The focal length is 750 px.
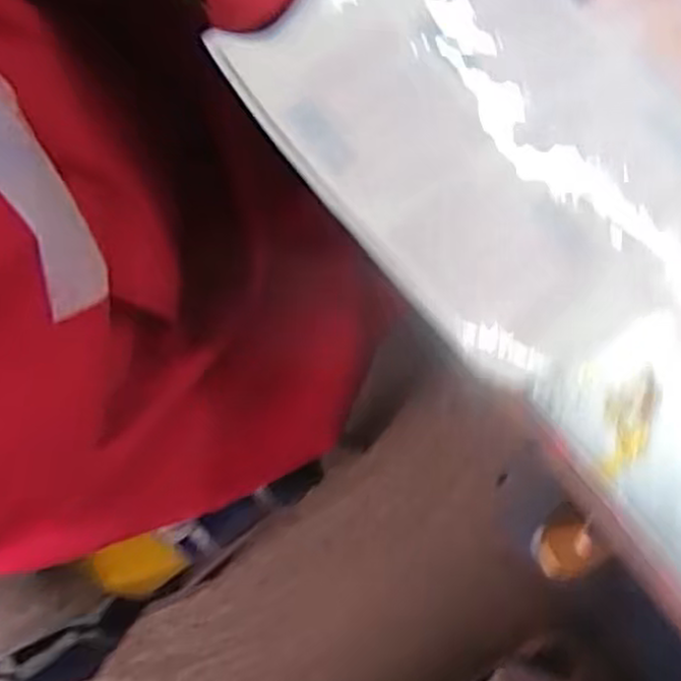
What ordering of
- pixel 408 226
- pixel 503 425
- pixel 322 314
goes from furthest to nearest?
1. pixel 503 425
2. pixel 322 314
3. pixel 408 226

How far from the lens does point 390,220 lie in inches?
12.87

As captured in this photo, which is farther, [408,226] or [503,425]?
[503,425]

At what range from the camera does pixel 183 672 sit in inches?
36.03

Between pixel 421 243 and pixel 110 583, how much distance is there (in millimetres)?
381

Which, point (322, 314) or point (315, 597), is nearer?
point (322, 314)

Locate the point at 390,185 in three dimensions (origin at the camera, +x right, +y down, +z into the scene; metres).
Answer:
(0.024, -0.069, 0.332)

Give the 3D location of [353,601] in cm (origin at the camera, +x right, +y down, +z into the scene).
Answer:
(2.4, 29.4, 89.8)

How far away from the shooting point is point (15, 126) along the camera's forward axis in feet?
1.163

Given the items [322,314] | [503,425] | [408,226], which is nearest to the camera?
[408,226]

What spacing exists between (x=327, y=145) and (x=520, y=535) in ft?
2.121

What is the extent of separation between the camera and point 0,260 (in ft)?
1.022

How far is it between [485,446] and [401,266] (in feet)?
1.973

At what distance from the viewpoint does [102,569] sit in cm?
58.3

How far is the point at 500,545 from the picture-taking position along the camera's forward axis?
2.851ft

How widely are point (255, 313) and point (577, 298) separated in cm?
22.2

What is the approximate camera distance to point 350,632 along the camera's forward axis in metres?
0.889

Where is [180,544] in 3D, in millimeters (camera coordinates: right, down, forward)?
(-104, 140, 576)

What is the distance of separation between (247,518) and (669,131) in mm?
395

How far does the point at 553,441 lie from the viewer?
302 mm

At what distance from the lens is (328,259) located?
0.499 m

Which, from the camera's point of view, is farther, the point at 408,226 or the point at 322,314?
the point at 322,314

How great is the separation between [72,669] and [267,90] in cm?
42.7
